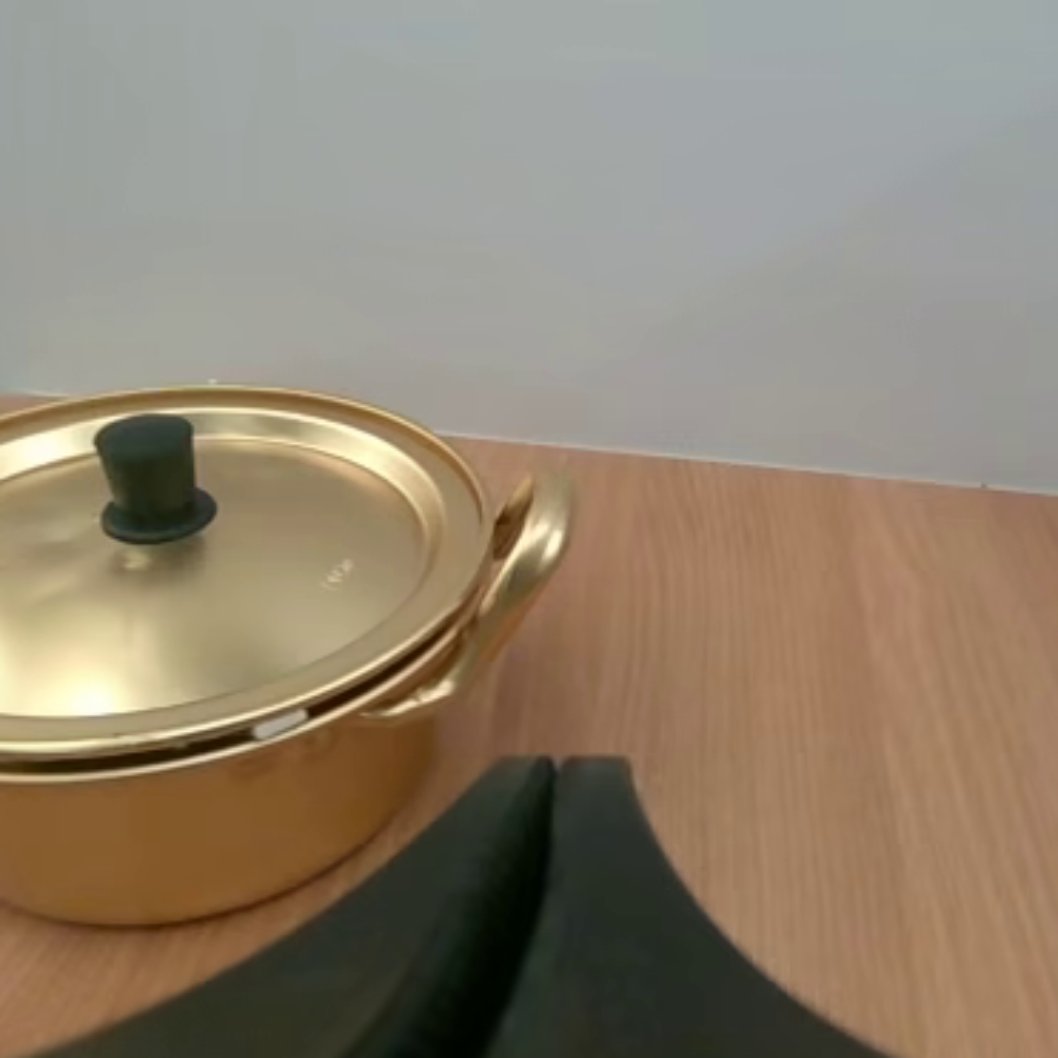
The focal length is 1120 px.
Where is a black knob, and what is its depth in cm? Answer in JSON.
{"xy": [158, 503], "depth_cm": 25.5}
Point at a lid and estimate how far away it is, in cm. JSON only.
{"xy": [138, 568], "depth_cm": 24.8}
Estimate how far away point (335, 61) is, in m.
0.408
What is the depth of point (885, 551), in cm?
43.9
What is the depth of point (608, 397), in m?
0.475
